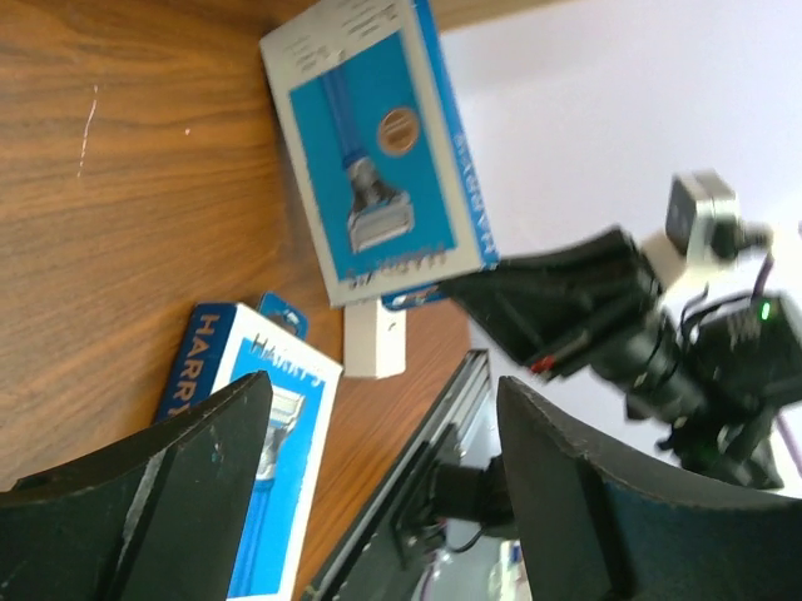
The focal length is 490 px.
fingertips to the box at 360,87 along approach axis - 22.1 centimeters
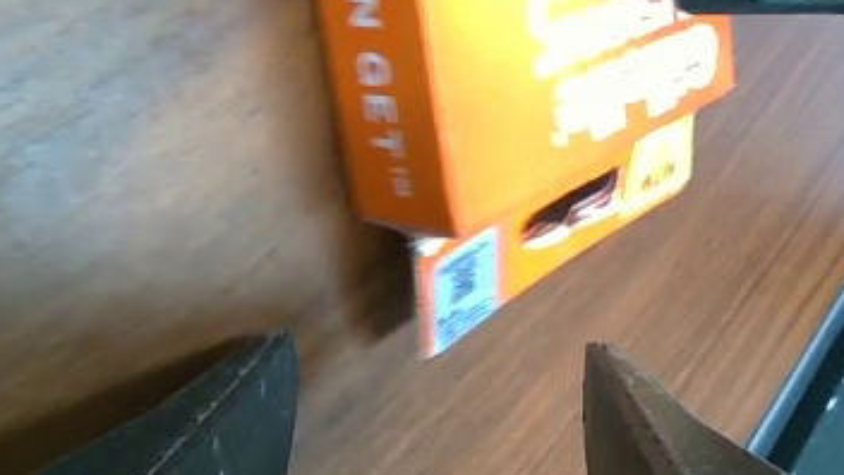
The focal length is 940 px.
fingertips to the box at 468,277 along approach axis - 2.3 centimeters
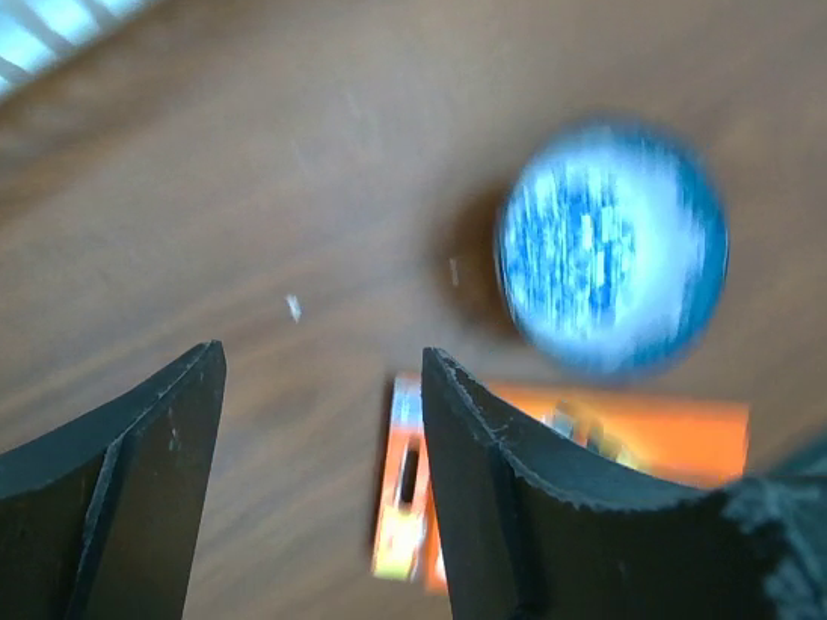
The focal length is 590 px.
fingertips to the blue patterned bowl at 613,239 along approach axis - 12.0 centimeters
